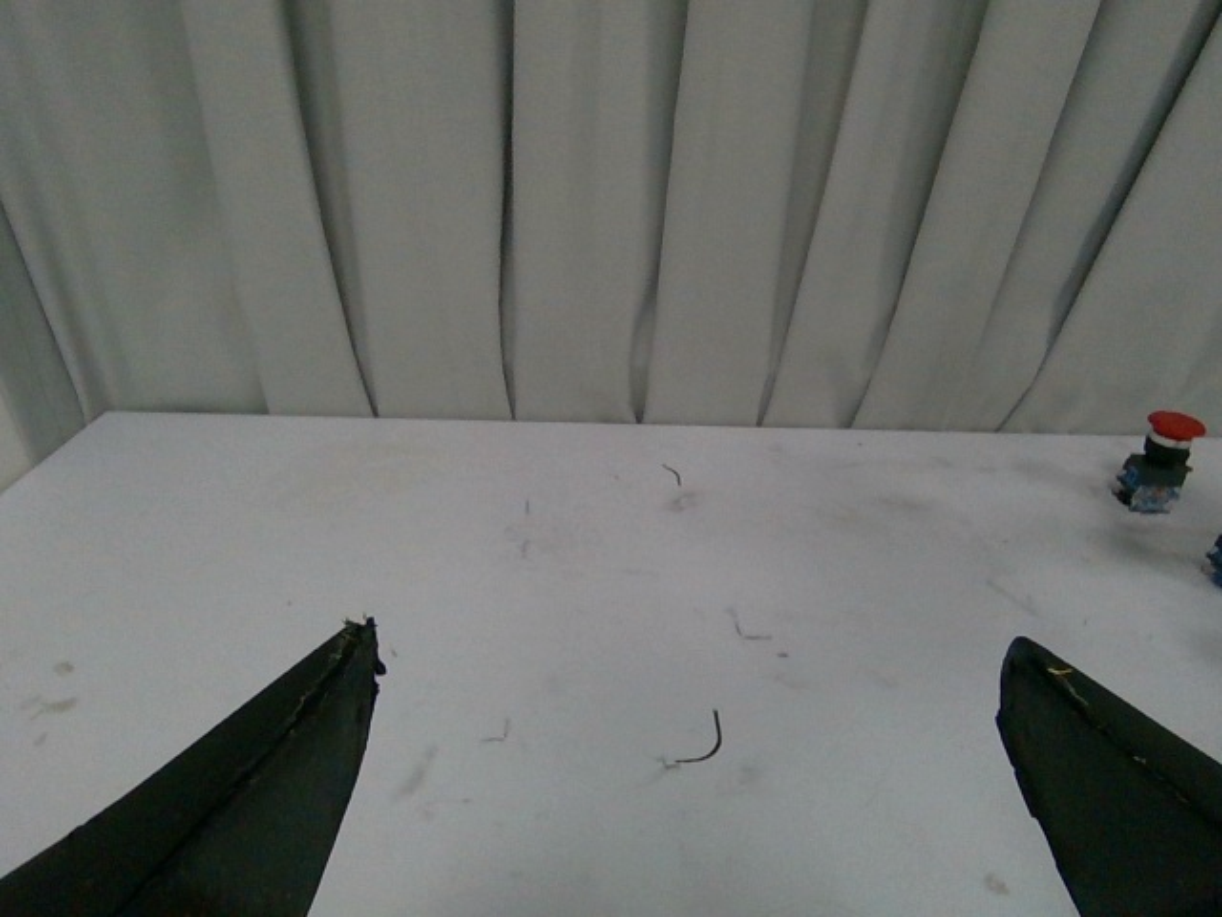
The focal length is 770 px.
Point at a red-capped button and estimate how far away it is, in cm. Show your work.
Location: (1173, 425)
Edge pixels: (1152, 426), (1203, 426)
Size in the image = 1203 - 1152 = 51 px
Physical size ~ 3.7 cm
Distance from the camera = focal length * physical size / size in the image = 770 * 3.7 / 51 = 55.9 cm
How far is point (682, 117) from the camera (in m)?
0.522
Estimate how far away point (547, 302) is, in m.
0.615
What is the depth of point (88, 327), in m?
0.630
